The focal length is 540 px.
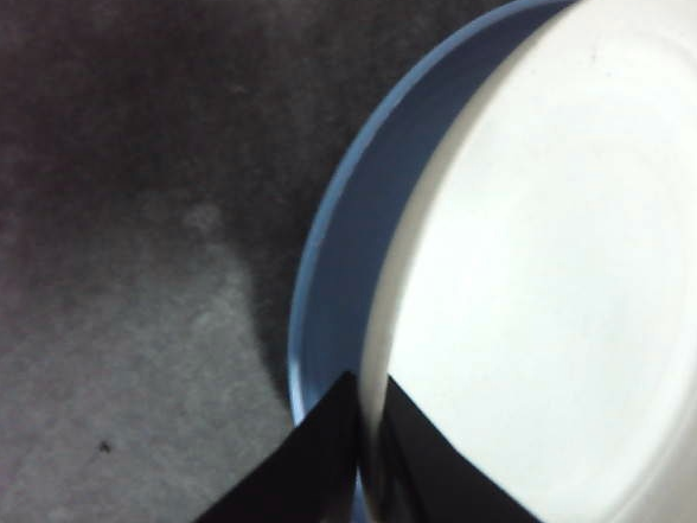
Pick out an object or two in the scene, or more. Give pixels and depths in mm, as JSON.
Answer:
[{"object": "white plate", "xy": [571, 281], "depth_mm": 151}, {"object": "blue plate", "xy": [347, 235], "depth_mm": 149}]

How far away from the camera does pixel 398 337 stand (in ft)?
0.381

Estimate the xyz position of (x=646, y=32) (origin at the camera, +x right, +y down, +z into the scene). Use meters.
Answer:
(0.071, -0.055, 0.127)

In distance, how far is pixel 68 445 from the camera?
0.495 feet

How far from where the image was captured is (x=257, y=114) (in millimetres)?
150

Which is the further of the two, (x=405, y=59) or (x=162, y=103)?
(x=405, y=59)

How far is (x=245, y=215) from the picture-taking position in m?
0.156

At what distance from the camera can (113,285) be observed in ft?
0.478

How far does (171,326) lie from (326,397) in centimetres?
6.6

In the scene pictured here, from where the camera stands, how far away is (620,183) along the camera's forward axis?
15.2cm

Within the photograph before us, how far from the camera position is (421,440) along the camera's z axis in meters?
0.089

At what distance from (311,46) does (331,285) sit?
67mm

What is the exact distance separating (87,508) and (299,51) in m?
0.143

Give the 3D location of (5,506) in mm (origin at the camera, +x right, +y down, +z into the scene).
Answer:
(-92, 66, 147)

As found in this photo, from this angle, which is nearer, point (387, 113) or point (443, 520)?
point (443, 520)

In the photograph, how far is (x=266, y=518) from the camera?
0.071m

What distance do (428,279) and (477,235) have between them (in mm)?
17

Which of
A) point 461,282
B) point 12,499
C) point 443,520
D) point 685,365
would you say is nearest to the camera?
point 443,520
